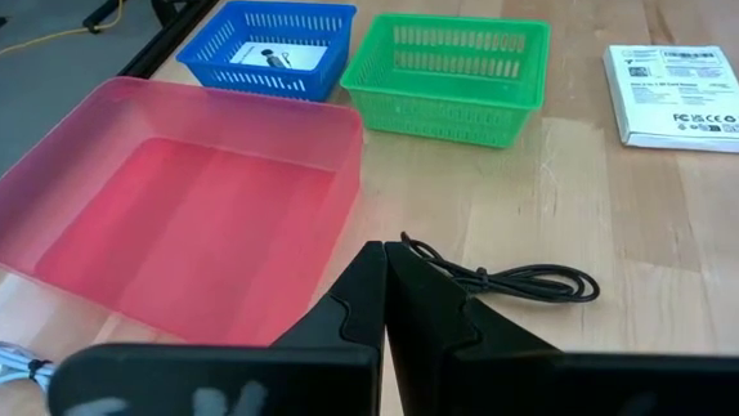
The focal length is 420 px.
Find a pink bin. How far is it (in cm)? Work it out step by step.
Location: (169, 209)
Edge pixels: (113, 309), (201, 88)
Apparent size = sqrt((201 - 113)**2 + (309 - 88)**2) = 238 px
True size ~ 19.0 cm
Distance = focal length * true size / apparent size = 420 * 19.0 / 238 = 33.5 cm
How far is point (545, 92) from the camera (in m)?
0.381
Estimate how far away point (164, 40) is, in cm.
51.5
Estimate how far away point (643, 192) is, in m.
0.300
